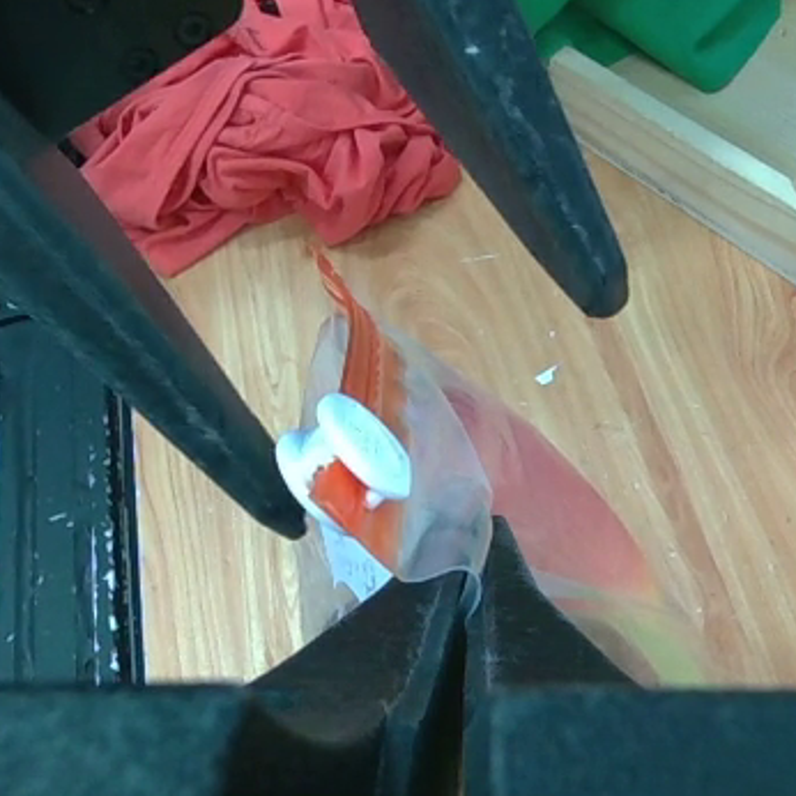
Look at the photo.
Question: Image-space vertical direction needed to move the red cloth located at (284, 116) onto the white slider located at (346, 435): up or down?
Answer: down

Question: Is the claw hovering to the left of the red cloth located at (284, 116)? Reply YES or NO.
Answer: NO.

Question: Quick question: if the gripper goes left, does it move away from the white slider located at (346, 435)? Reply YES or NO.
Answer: NO.

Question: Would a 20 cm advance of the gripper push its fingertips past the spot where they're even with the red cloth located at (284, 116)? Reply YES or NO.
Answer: NO.

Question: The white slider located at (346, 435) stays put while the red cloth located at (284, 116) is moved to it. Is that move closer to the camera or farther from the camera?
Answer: closer

